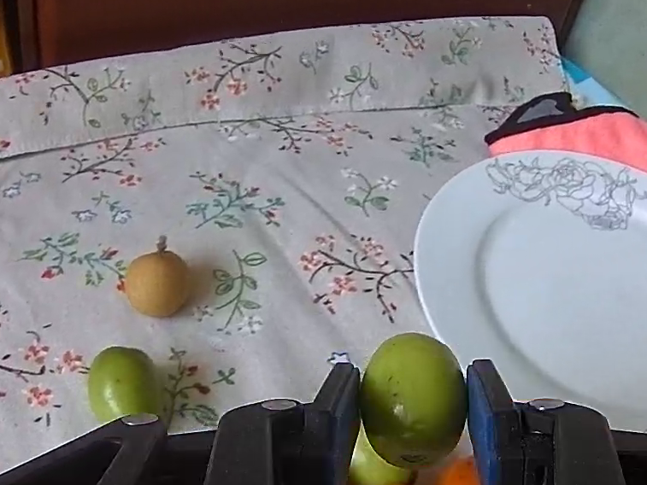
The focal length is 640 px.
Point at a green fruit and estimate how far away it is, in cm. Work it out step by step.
Location: (410, 387)
Endpoints: (413, 333), (413, 467)
Size in the image = 467 - 333 = 134 px
True size: about 3.2 cm
Depth = focal length * true size / size in the image = 640 * 3.2 / 134 = 15.3 cm
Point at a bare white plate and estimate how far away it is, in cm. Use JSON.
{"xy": [600, 287], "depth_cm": 30.9}
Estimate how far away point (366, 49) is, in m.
0.402
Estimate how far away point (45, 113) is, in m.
0.301
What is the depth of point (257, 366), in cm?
24.0
